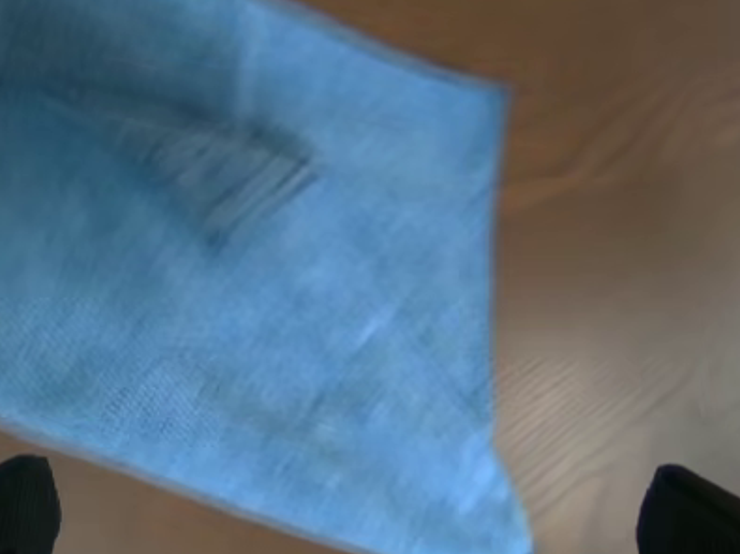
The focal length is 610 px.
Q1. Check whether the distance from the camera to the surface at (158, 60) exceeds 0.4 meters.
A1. No.

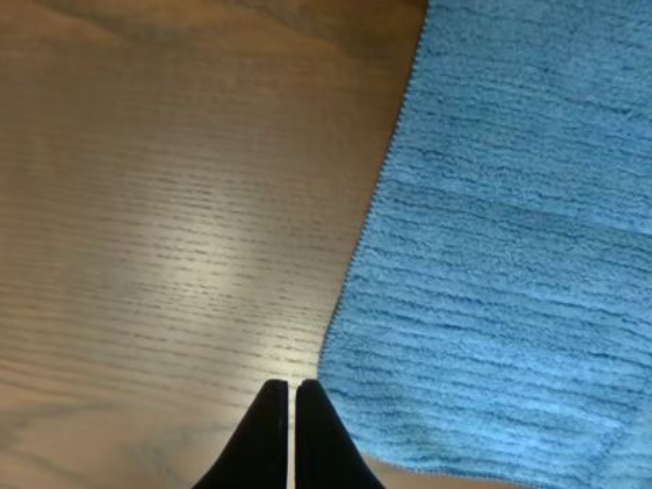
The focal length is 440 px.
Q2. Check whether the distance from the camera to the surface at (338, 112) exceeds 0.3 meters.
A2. No.

